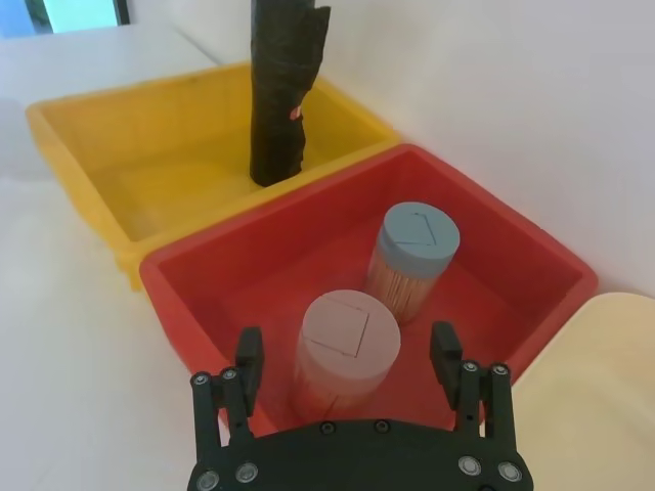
Q: Which would the camera see as farther away: pixel <582, 60> or pixel <30, 220>?
A: pixel <30, 220>
Q: Guess how far pixel <509, 193> is from the lens. A rough figure will do.
A: 12 inches
Q: Camera distance of pixel <172, 116>? A rough figure will do.
A: 15 inches
Q: Need to know if pixel <508, 283> is further from the camera than pixel <427, 469>. True or false?
A: true
Q: Measure pixel <30, 220> to pixel <119, 332>, straight line. A rough figure will do.
A: 5 inches
Q: If you measured straight from pixel <427, 469> to pixel <172, 116> with a ruler, what would you get? A rough figure will do.
A: 14 inches
Q: What's the 3D distance pixel <508, 283> to pixel <509, 193>? A rough figure will do.
A: 3 inches
